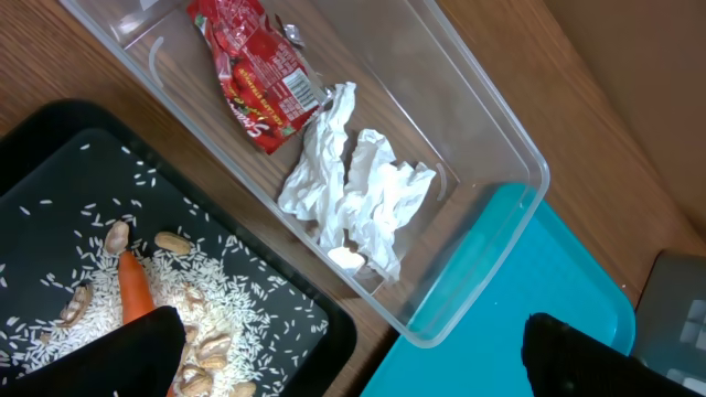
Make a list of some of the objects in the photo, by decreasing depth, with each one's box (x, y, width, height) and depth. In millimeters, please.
blue tray: [363, 185, 272, 212], 427 mm
crumpled white tissue: [338, 129, 98, 151], 321 mm
clear plastic container: [62, 0, 487, 347], 319 mm
crumpled white tissue: [278, 83, 78, 168], 297 mm
red snack wrapper: [188, 0, 132, 154], 281 mm
black tray: [0, 100, 356, 296], 249 mm
orange carrot: [118, 250, 36, 74], 244 mm

